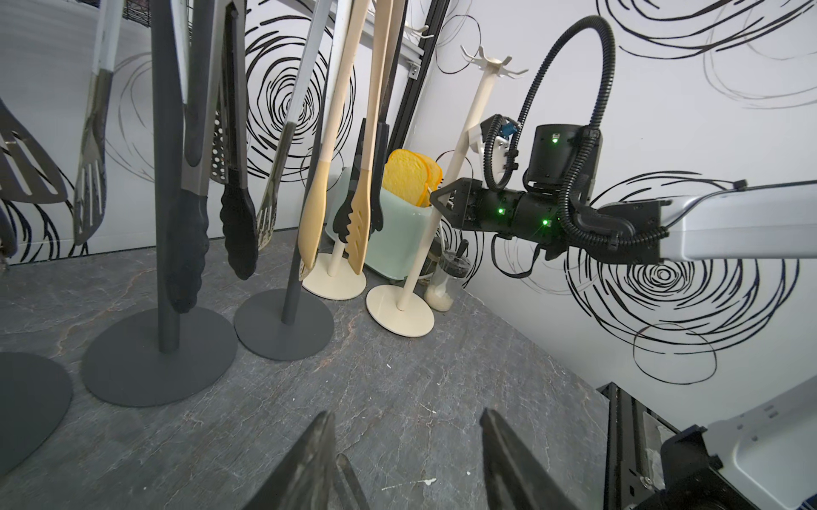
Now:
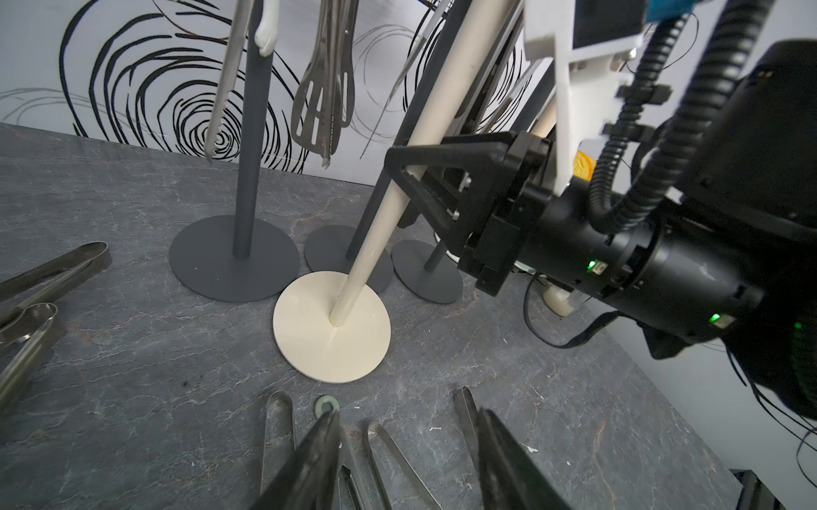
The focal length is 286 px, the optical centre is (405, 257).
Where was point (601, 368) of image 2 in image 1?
[486, 349]
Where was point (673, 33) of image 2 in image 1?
moved
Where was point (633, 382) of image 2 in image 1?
[516, 348]
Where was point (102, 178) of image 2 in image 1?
out of view
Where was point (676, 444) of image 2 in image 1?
[557, 391]
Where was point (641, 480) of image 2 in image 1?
[535, 447]
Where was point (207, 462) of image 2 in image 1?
out of view
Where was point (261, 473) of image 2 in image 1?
out of view
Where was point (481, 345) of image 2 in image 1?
[361, 385]
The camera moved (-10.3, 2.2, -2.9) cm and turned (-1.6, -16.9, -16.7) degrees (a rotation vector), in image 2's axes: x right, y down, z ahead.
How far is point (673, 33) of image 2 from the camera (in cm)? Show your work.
In image 1: it moved, so can't triangulate
Estimated depth ≈ 12.1 cm
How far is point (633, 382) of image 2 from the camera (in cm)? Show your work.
In image 1: (516, 348)
Lens distortion: small, but non-square pixels can throw off triangulation
Estimated depth ≈ 54.8 cm
